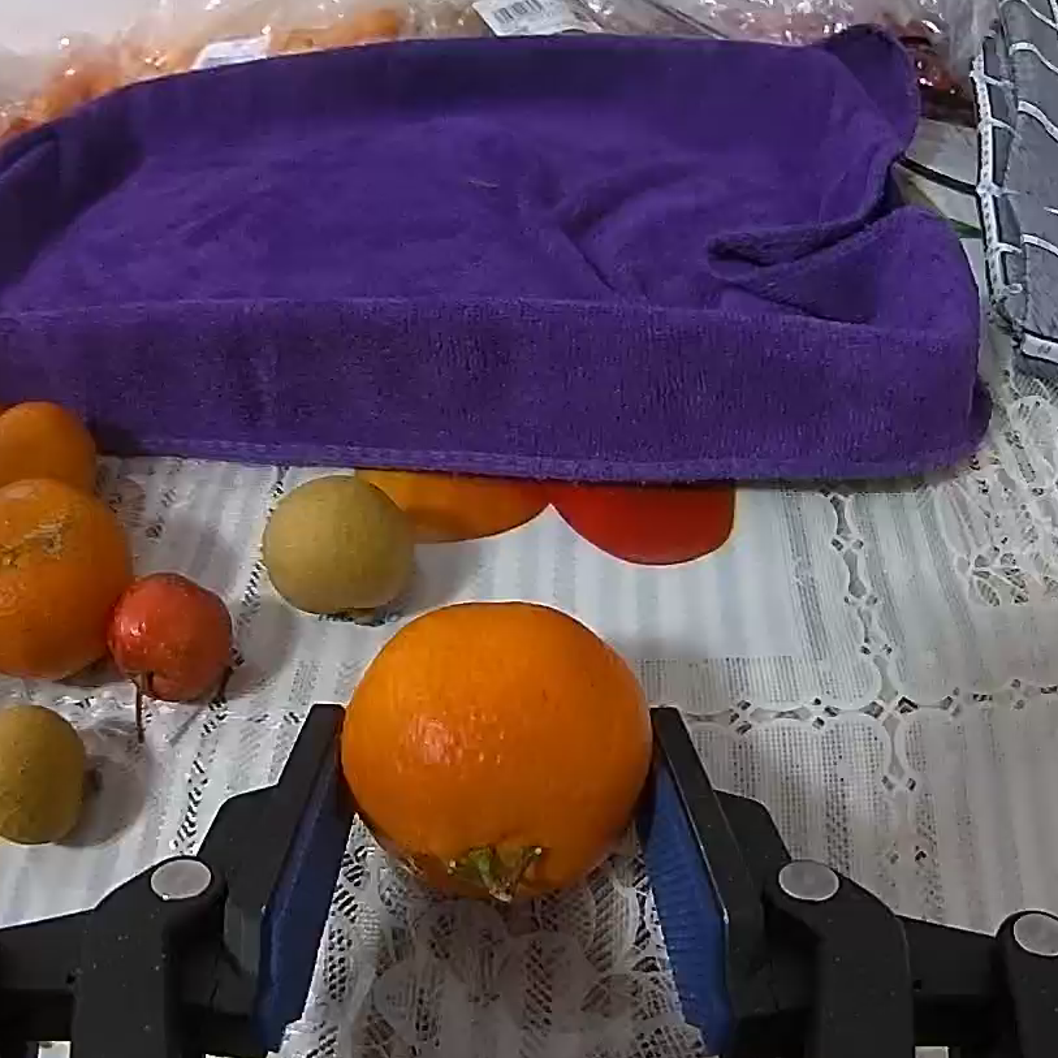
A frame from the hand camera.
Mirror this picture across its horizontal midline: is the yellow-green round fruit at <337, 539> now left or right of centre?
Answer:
left
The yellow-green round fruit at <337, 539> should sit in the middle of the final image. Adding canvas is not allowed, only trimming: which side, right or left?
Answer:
right
